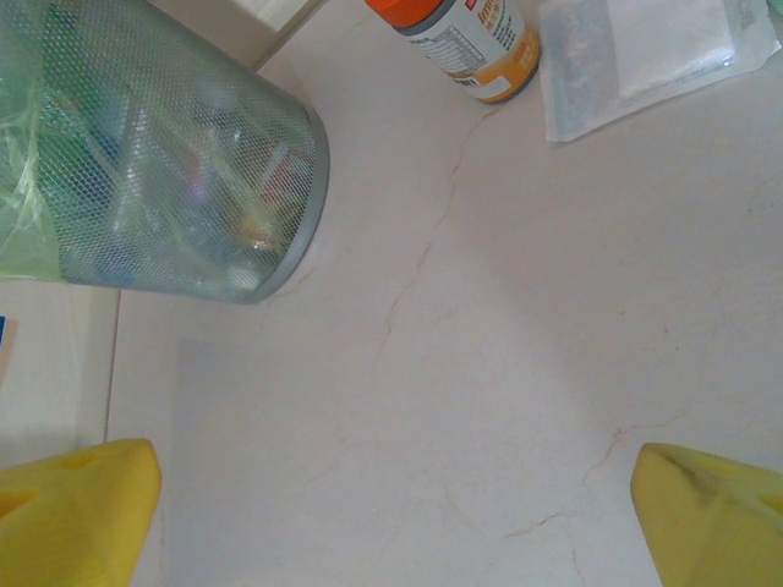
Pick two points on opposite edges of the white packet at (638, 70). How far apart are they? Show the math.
Actual size: about 10.9 cm
Edge pixels: (541, 70), (754, 70)
Apparent size = 754 - 541 = 213 px
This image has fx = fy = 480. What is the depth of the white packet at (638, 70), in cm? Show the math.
Distance = focal length * actual size / apparent size = 480 * 10.9 / 213 = 24.6 cm
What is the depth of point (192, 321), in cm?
55.6
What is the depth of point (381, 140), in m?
0.39
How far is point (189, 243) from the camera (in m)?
0.36
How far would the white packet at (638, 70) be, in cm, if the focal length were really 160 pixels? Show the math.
Distance = focal length * actual size / apparent size = 160 * 10.9 / 213 = 8.2 cm
